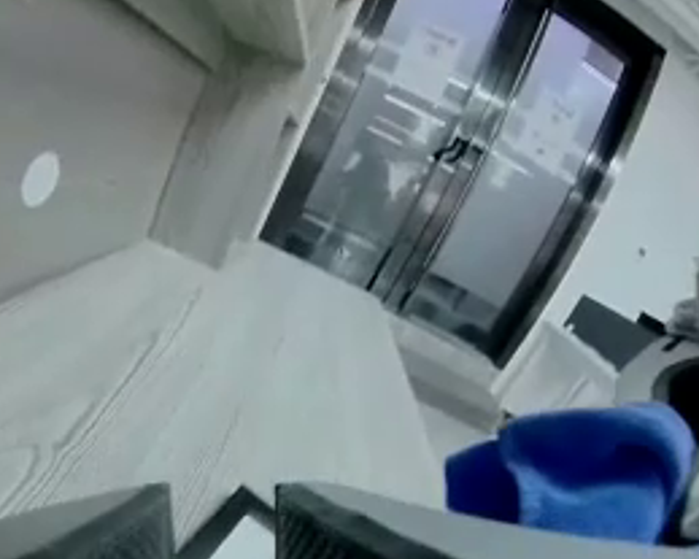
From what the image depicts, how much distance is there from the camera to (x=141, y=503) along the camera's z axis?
85mm

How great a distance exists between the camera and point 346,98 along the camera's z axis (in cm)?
236.4

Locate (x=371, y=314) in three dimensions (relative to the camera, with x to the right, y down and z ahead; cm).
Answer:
(4.3, 6.8, 81.3)

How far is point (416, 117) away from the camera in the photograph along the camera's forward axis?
2435 mm

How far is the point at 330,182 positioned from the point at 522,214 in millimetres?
1222

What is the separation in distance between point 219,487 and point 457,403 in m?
2.444

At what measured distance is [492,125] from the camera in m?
2.480

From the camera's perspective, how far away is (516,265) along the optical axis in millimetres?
2725

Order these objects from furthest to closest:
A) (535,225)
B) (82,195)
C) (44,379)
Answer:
(535,225), (82,195), (44,379)

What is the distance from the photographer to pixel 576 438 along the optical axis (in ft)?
0.524

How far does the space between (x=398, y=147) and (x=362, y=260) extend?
724 mm

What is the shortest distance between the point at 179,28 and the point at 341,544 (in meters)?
0.462

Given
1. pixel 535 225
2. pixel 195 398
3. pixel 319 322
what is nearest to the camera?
pixel 195 398

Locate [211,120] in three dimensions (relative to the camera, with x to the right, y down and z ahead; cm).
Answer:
(-18.8, -23.4, 54.5)

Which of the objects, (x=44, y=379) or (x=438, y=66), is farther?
(x=438, y=66)

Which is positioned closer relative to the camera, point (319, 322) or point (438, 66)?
point (319, 322)

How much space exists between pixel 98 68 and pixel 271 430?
0.354 meters

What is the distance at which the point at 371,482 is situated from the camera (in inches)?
13.39

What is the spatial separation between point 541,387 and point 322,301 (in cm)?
242.2

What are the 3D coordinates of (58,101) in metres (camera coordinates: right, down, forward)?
(-0.222, -0.150, 0.255)

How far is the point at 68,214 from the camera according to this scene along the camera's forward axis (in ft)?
1.121

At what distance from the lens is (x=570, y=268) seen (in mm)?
2625

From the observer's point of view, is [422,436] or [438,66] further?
[438,66]
